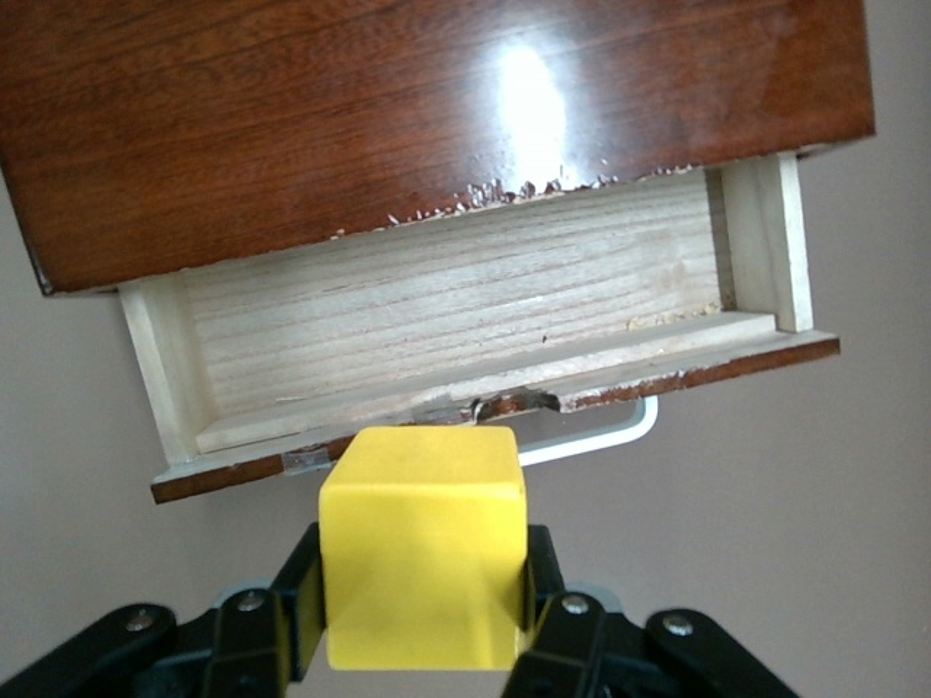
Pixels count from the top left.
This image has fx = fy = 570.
> Measured side to side, is the yellow block seen at <424, 546> larger than 0.07 m?
(A) No (B) Yes
A
> For the log: distance between the handle seen at <589, 438> and the open drawer seen at <466, 335>?
(A) 0.104 m (B) 0.059 m
A
> Depth to the open drawer seen at <466, 335>, please.
(A) 0.653 m (B) 0.148 m (C) 0.311 m
C
> The yellow block seen at <424, 546> or the handle seen at <589, 438>: which one is farther away from the camera?
(A) the yellow block (B) the handle
B
